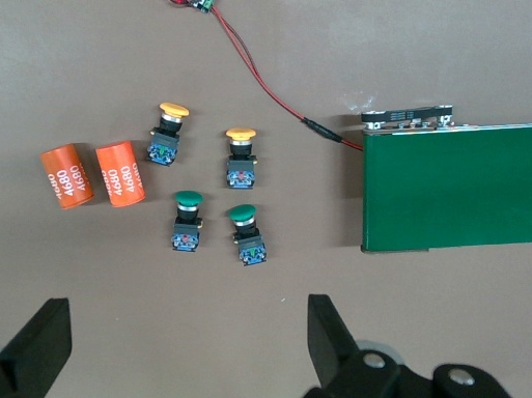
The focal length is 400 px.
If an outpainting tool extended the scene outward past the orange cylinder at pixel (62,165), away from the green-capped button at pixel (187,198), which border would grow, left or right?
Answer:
Left.
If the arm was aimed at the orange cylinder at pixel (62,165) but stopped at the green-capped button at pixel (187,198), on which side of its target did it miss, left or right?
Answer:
Right.
